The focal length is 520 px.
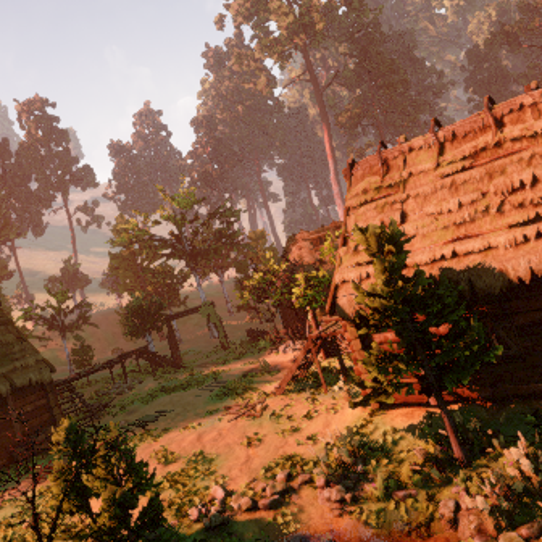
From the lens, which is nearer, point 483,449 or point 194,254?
point 483,449

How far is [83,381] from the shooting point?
3746 centimetres

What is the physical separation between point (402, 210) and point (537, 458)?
799cm

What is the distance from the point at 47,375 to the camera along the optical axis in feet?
78.6

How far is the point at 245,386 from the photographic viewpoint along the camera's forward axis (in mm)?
23807

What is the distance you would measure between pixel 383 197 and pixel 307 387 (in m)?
8.06

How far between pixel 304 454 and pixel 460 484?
4883 millimetres

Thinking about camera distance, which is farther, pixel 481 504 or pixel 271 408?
pixel 271 408

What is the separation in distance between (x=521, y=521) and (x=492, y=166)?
9.23 meters

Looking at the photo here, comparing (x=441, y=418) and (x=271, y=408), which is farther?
(x=271, y=408)

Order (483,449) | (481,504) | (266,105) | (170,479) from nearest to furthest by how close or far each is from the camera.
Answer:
(481,504), (483,449), (170,479), (266,105)

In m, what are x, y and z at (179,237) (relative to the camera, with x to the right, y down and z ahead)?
(-8.29, -2.98, 44.86)

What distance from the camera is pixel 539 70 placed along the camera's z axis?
72.2 m

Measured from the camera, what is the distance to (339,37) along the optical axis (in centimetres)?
7258

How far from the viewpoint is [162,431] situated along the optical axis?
20885 mm

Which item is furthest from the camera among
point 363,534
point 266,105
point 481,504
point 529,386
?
point 266,105

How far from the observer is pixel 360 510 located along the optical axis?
44.1 feet

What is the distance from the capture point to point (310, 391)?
2055cm

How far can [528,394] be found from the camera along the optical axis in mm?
14678

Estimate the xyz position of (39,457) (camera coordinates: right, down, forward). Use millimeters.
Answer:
(-10197, 8127, 21732)

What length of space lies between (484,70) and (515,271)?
66.4 m

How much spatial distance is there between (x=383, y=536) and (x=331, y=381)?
8328 mm

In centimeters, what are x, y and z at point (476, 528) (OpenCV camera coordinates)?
(399, 512, 1137)
